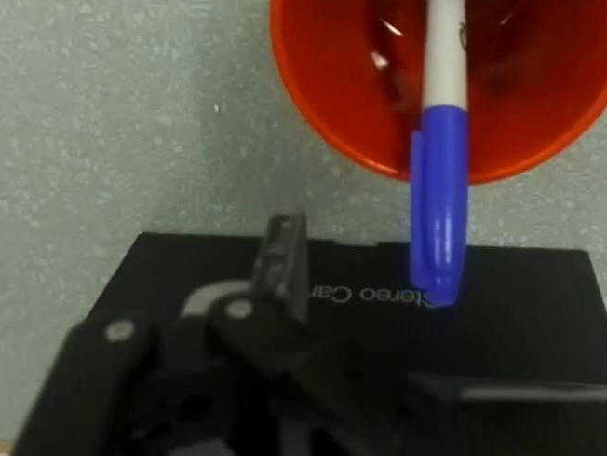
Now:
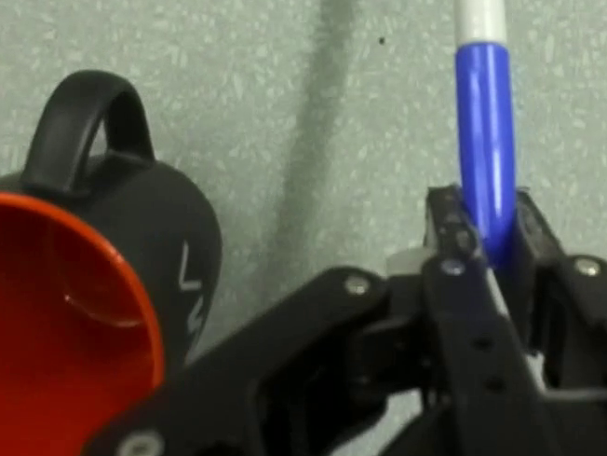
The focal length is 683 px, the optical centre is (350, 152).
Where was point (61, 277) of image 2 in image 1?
[378, 5]
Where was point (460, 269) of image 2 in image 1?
on the gripper
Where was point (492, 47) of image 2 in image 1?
moved
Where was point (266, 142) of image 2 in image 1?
out of view
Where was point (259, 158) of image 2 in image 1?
out of view
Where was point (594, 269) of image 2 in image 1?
on the gripper
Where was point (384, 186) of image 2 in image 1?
out of view
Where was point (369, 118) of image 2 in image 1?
out of view
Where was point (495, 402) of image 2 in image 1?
on the gripper
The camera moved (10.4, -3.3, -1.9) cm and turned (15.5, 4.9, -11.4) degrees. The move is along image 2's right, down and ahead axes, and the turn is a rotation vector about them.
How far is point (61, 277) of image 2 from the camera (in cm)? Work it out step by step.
Same point in image 1: (378, 5)
Lens distortion: small
With the camera's turn undone = (378, 5) rotated by (-15.5, -4.9, 11.4) degrees = (329, 193)
Parallax in x = 329 − 61 = 268 px
Pixels from centre = 329 − 350 = -21 px
Depth = (focal length × move right − pixels from centre × move ahead) / parallax = (683 × 10.4 − (-21) × (-1.9)) / 268 = (7103.2 − 39.9) / 268 = 7063.3 / 268 = 26.4 cm
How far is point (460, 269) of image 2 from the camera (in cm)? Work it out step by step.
Same point in image 1: it moves with the camera, so can't triangulate
Depth by eye ≈ 12.6 cm
